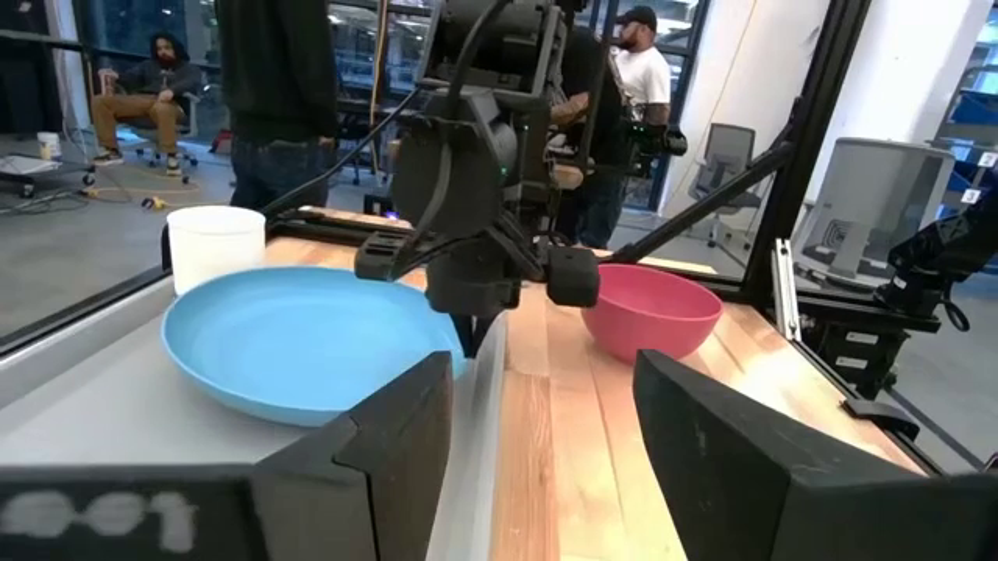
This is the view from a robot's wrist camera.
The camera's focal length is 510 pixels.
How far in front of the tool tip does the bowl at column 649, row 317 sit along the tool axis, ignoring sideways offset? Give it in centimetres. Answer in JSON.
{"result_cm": 33.3}
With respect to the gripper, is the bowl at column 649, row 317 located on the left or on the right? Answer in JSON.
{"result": "right"}
